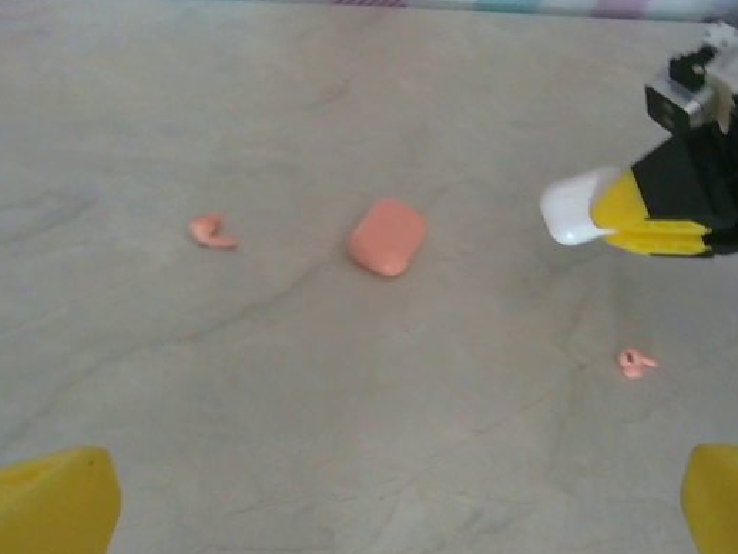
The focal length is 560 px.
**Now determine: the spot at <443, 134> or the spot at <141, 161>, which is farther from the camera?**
the spot at <443, 134>

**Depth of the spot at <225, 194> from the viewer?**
around 40.6cm

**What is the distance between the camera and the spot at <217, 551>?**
around 28.4cm

